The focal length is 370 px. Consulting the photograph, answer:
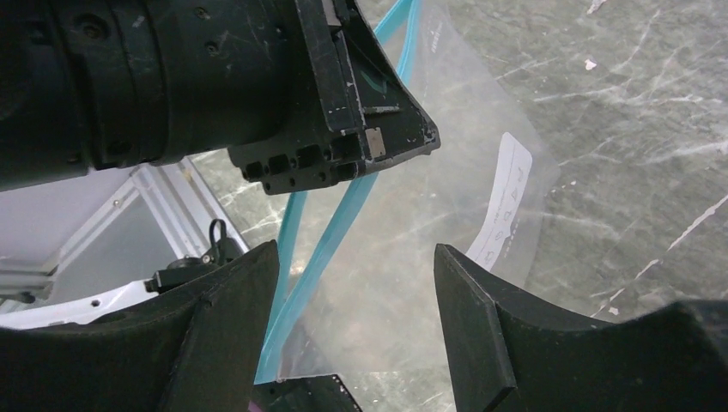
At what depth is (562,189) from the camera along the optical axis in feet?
1.257

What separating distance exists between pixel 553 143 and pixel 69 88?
41.1 cm

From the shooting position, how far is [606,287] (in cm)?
35.1

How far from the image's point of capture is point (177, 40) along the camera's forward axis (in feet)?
0.308

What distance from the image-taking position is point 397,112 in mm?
176

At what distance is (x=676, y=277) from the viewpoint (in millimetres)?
337

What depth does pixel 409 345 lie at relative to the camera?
39.1cm

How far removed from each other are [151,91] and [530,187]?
1.231 feet

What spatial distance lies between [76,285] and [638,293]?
0.712m

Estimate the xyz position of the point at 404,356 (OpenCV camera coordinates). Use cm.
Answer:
(3.6, 16.0, 39.0)

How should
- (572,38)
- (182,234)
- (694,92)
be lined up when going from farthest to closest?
(182,234) > (572,38) > (694,92)

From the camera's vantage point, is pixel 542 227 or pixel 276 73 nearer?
pixel 276 73

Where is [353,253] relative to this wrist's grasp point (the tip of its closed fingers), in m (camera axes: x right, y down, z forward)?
(-0.015, 0.039, 0.284)

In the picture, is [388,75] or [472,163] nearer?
[388,75]

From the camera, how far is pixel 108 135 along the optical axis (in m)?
0.090

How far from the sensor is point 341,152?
122 millimetres

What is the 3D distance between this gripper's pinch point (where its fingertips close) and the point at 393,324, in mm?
276

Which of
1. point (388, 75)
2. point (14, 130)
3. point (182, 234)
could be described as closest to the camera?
point (14, 130)

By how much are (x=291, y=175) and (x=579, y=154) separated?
0.349 m

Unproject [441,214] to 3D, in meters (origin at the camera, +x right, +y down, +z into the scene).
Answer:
(0.079, 0.011, 0.413)

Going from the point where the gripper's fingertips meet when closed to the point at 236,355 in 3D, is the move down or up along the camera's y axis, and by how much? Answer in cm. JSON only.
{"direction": "down", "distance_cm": 2.3}

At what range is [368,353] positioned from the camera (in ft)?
1.317

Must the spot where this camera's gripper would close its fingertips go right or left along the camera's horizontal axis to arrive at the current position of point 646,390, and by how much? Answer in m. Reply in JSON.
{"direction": "right", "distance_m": 0.036}

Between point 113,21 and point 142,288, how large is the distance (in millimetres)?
274

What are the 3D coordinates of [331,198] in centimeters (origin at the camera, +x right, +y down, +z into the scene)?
(-4.8, -0.7, 45.8)

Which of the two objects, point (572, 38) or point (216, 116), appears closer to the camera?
point (216, 116)
